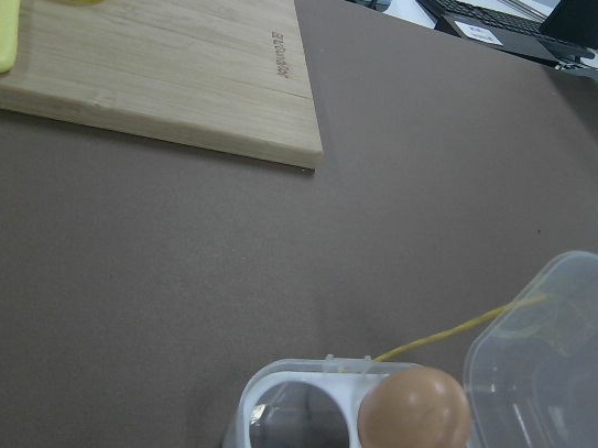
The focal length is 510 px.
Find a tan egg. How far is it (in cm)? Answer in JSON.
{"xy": [415, 417], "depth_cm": 19.7}
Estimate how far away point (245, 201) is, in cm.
31.9
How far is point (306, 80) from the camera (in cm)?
41.6
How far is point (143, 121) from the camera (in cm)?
31.5
